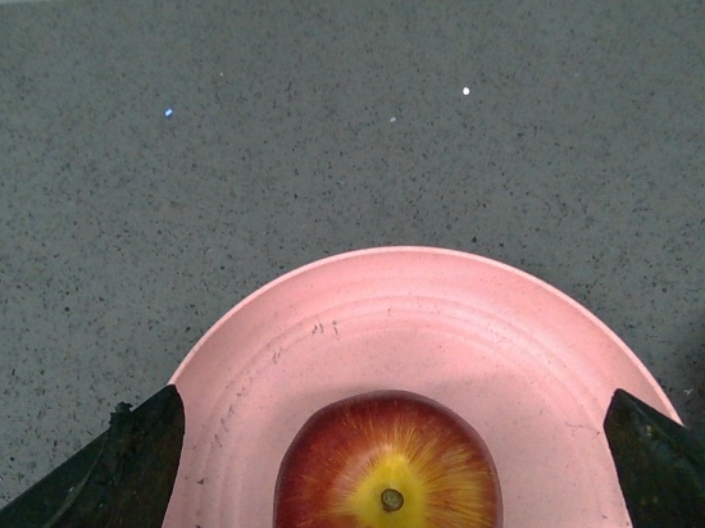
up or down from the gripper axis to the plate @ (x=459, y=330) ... down
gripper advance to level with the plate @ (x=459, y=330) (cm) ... 12.9
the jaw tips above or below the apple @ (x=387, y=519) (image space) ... above
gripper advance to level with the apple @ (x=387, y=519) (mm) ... 20
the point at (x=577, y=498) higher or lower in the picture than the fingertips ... lower
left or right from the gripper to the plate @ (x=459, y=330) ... right
